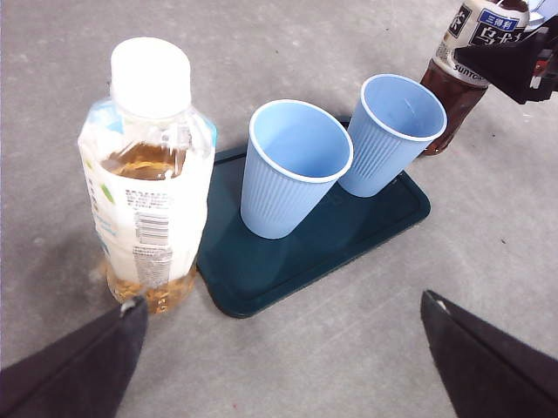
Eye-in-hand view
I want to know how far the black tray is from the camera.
13.7 in

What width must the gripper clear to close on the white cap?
1.2 in

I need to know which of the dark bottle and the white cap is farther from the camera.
the dark bottle

